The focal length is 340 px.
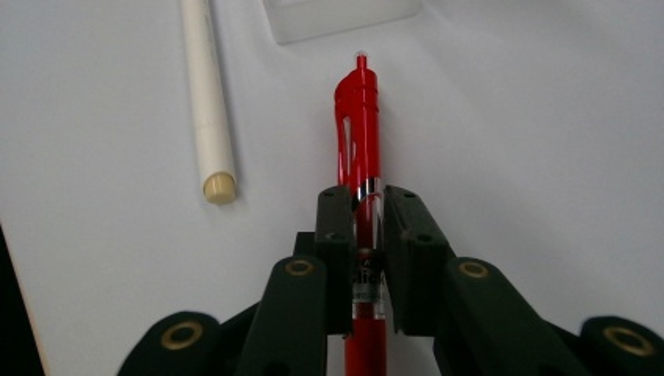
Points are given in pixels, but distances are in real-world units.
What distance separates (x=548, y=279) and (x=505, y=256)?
0.016 metres

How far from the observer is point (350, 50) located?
0.507 feet

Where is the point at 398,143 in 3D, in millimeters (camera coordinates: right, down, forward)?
(27, -18, 137)

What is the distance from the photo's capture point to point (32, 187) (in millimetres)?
132

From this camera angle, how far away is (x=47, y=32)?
0.160m

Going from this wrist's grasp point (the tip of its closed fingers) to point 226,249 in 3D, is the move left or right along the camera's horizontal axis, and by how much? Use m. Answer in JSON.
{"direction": "left", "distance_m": 0.047}

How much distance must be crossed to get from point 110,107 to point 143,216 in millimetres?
53

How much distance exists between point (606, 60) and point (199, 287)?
18.5cm

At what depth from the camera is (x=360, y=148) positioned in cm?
9.7

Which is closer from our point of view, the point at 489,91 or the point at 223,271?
the point at 223,271

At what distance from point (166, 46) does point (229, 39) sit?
0.028 m

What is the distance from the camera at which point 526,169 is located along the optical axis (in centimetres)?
13.0

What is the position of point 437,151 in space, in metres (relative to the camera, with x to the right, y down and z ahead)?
(0.042, -0.014, 0.135)

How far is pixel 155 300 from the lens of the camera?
11.7cm

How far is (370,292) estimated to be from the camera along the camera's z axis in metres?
0.087

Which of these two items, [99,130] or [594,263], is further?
[99,130]

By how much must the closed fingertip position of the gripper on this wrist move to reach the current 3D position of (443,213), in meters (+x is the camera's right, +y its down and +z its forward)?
(0.033, 0.003, 0.013)

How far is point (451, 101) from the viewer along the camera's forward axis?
0.142 m

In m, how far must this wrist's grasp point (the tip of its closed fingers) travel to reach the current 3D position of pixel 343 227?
0.035

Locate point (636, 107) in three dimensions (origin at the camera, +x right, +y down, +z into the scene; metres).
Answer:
(0.121, -0.032, 0.134)

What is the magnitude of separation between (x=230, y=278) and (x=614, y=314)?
0.422ft

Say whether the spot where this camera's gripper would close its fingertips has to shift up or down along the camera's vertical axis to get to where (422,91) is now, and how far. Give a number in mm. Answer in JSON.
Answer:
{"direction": "up", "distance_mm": 47}

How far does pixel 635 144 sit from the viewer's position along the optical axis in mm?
129

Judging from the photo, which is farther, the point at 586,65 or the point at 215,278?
the point at 586,65
